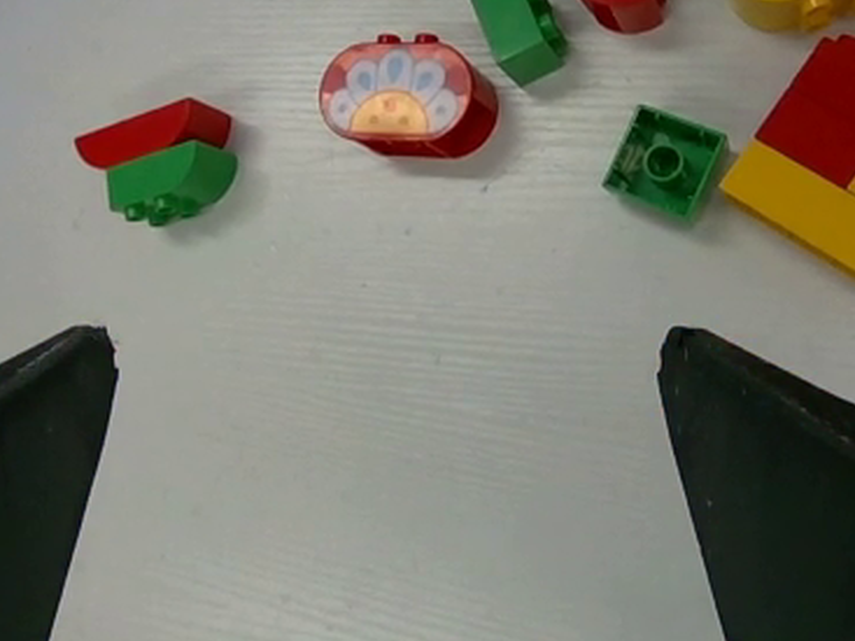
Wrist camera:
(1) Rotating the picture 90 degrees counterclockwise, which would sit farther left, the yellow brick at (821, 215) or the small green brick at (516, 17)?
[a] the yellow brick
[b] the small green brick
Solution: b
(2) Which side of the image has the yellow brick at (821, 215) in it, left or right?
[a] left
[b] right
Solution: b
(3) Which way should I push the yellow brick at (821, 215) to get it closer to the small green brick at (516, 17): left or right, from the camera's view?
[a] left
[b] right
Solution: a
